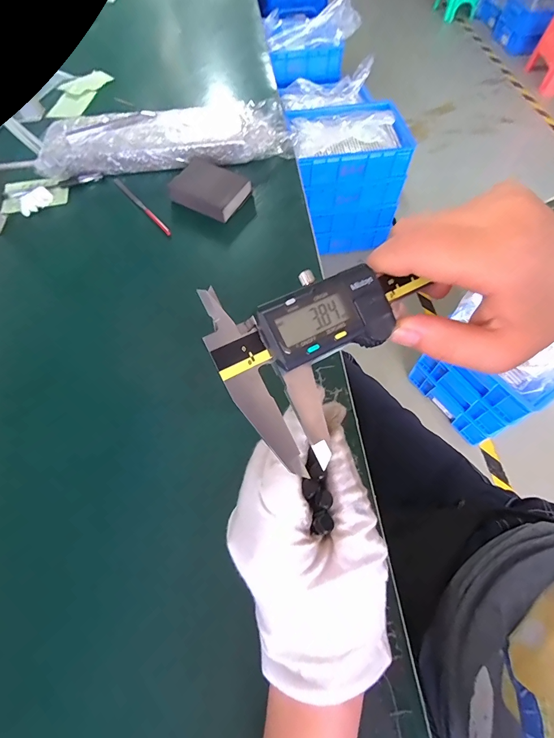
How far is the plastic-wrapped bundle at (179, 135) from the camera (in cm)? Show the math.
Opposite edges: (37, 154), (288, 129)
True size ≈ 38.9 cm
Size in the image = √((288 − 37)² + (154 − 129)²) = 252 px
Focal length ≈ 350 px
Distance = focal length × true size / size in the image = 350 × 38.9 / 252 = 54.0 cm
